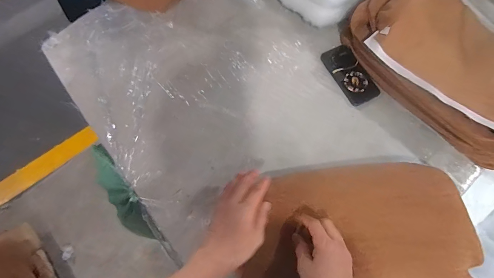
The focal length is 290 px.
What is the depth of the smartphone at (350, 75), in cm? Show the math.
Edge pixels: (331, 49), (368, 101)
Real span parallel to the image plane ≈ 16.7 cm
Apparent span = sqrt((368 - 331)^2 + (101 - 49)^2) = 64 px
Depth = focal length * real span / apparent span = 290 * 16.7 / 64 = 75.7 cm
